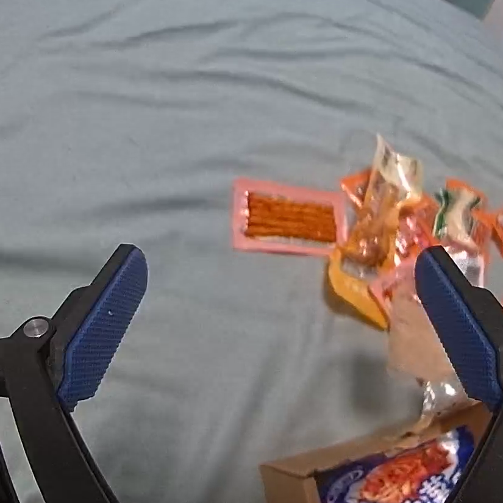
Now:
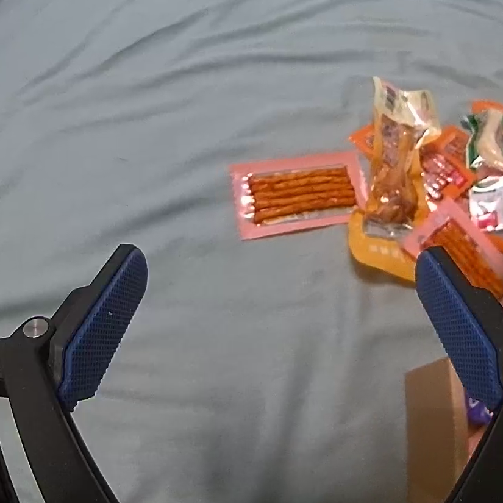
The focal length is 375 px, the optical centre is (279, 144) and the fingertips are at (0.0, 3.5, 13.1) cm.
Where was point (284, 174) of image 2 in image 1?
[281, 199]
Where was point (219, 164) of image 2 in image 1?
[224, 173]
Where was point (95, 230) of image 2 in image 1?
[95, 202]
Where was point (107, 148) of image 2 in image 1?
[119, 125]
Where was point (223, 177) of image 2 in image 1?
[226, 186]
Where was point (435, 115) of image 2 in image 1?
[419, 183]
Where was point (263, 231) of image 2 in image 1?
[253, 245]
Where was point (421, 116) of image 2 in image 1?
[407, 180]
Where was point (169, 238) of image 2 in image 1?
[169, 229]
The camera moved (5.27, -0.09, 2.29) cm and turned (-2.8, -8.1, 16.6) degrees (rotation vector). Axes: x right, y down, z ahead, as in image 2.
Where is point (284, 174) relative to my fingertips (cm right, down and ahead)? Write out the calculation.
Same point in image 1: (281, 199)
Lens distortion: small
Corrected for the turn = (281, 199) rotated by (2.8, 8.1, -16.6) degrees = (347, 171)
Shift in x = 347 - 284 = 63 px
Pixels from centre = 347 - 279 = 68 px
Depth = (focal length * move right - pixels from centre * move ahead) / shift = (375 * 5.27 - 68 * 2.29) / 63 = (1976.25 - 155.72) / 63 = 1820.53 / 63 = 28.9 cm
Right of the camera = (x - centre x) * depth / focal length = (284 - 279) * 28.9 / 375 = 0.4 cm
Down from the camera = (y - centre y) * depth / focal length = (174 - 144) * 28.9 / 375 = 2.3 cm
Offset = (right, down, depth) - fingertips = (0.4, 2.3, 28.9) - (0.0, 3.5, 13.1) = (0.4, -1.2, 15.8) cm
If I closed now, would that point be between the fingertips? no
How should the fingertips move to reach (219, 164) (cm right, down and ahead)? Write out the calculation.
Same point in image 1: (224, 173)
Lens distortion: small
Corrected for the turn = (224, 173) rotated by (2.8, 8.1, -16.6) degrees = (285, 161)
Shift in x = 285 - 219 = 66 px
Pixels from centre = 285 - 279 = 6 px
Depth = (focal length * move right - pixels from centre * move ahead) / shift = (375 * 5.27 - 6 * 2.29) / 66 = (1976.25 - 13.74) / 66 = 1962.51 / 66 = 29.7 cm
Right of the camera = (x - centre x) * depth / focal length = (219 - 279) * 29.7 / 375 = -4.8 cm
Down from the camera = (y - centre y) * depth / focal length = (164 - 144) * 29.7 / 375 = 1.6 cm
Offset = (right, down, depth) - fingertips = (-4.8, 1.6, 29.7) - (0.0, 3.5, 13.1) = (-4.8, -1.9, 16.6) cm
If I closed now, would that point be between the fingertips? no
